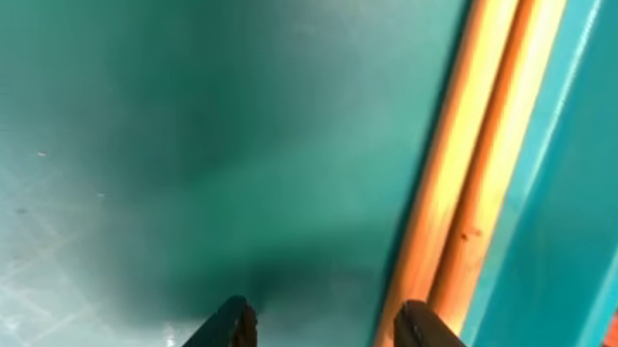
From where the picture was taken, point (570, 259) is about 105mm away.
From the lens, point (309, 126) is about 100mm away.
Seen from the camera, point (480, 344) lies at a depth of 118mm.
